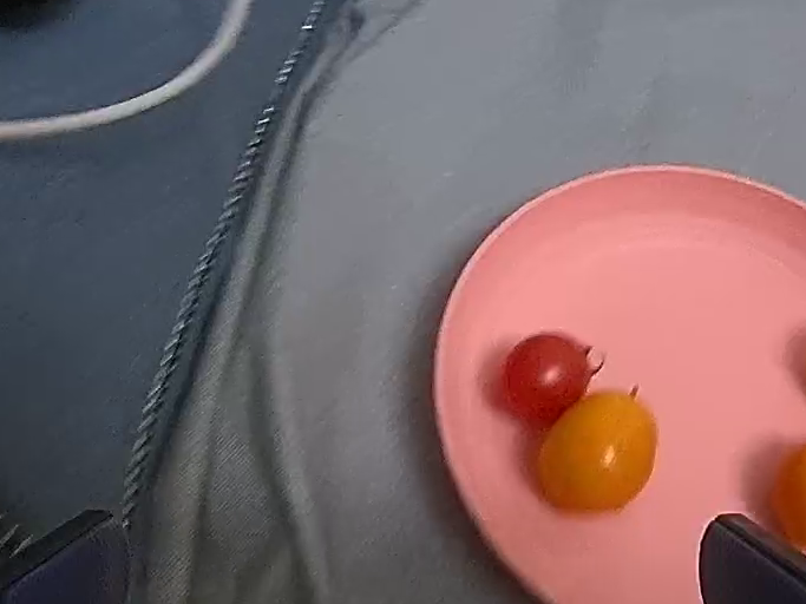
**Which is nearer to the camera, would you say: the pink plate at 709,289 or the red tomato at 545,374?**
the red tomato

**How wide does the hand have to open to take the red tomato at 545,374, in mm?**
28 mm

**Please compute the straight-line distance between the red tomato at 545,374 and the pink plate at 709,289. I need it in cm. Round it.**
9 cm

